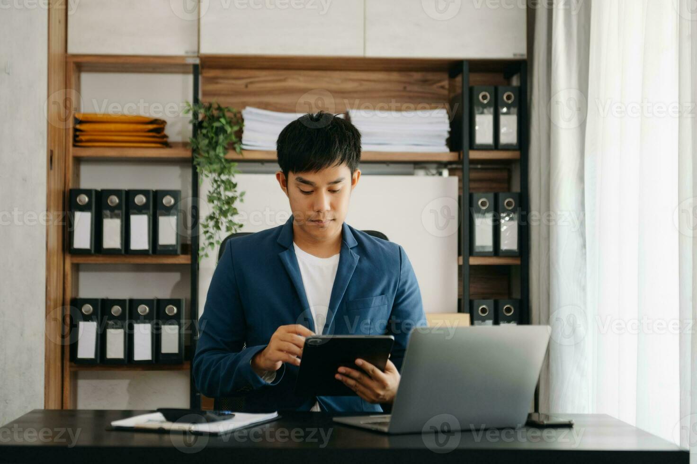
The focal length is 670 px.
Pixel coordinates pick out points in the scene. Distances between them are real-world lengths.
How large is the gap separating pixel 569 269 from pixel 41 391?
2104 millimetres

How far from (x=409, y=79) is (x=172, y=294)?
1.49 meters

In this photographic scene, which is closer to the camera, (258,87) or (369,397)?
(369,397)

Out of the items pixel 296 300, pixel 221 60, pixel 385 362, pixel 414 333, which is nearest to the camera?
pixel 414 333

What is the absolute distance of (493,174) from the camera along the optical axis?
125 inches

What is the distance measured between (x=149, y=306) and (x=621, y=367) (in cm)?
182

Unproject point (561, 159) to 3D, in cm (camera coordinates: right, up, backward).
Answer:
(80, 27, -250)

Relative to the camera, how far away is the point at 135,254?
279 centimetres

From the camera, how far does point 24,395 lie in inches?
104

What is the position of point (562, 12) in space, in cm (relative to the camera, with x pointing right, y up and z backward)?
(81, 83, -253)

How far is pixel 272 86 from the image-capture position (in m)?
3.08

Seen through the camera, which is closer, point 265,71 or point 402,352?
point 402,352

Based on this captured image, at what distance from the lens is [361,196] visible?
288 cm

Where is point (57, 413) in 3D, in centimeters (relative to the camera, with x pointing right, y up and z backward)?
(-56, -35, -127)

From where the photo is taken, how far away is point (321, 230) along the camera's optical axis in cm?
159

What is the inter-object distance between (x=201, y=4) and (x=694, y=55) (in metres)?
1.95

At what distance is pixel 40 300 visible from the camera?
2656 mm

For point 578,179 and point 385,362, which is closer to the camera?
point 385,362

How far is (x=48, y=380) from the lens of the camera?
2.67 m

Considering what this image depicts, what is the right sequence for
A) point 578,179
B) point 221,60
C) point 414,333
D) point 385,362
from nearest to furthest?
point 414,333
point 385,362
point 578,179
point 221,60

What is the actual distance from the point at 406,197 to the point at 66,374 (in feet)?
5.34

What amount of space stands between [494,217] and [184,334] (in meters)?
1.43

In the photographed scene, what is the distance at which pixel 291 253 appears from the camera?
1.61 m
